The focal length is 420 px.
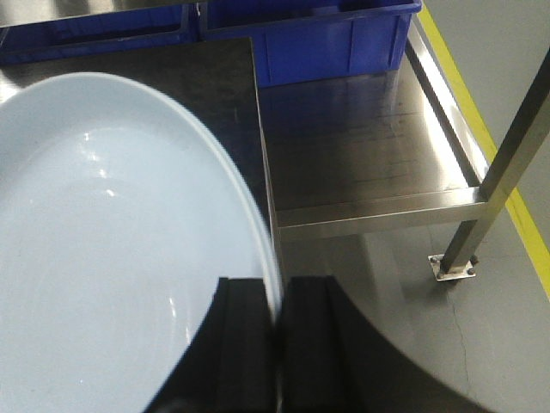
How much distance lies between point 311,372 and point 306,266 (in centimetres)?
114.0

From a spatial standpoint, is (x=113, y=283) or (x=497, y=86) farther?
(x=497, y=86)

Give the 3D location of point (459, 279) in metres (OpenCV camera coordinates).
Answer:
(0.452, 0.218, 1.058)

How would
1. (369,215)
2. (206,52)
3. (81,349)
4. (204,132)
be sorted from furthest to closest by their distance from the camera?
(369,215)
(206,52)
(81,349)
(204,132)

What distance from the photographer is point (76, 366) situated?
0.163m

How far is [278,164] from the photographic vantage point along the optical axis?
93.0 cm

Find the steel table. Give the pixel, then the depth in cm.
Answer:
(233, 77), 43.7 cm

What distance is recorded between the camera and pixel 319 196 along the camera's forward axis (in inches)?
33.78

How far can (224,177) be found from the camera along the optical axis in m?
0.145

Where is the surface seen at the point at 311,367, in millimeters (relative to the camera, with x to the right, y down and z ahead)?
(7, 34, 83)

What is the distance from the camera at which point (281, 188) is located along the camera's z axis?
0.884 m

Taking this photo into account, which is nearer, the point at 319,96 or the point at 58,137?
the point at 58,137

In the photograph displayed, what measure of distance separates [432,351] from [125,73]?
3.049 ft

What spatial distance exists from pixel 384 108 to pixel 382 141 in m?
0.106

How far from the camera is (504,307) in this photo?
106.8cm

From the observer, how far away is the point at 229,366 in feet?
0.268

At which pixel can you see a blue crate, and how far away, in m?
(326, 44), 1.007 m

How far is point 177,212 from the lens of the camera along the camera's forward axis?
16.0cm

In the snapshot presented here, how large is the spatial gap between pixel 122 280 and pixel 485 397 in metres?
1.035

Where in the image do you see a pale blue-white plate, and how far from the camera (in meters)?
[104, 242], 0.171 meters
